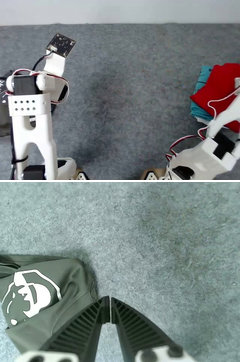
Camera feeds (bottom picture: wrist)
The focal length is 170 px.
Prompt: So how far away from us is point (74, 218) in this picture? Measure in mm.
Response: Around 282 millimeters.

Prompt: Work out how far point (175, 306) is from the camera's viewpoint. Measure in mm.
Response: I'd estimate 263 millimeters.

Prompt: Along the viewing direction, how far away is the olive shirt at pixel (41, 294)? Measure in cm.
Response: Its depth is about 25.3 centimeters.

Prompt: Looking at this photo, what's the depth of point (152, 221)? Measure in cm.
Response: Close to 26.3 centimeters.

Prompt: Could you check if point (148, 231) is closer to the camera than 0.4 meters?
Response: yep

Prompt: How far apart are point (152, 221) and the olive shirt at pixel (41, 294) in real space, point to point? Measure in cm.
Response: That's roughly 20.2 centimeters.

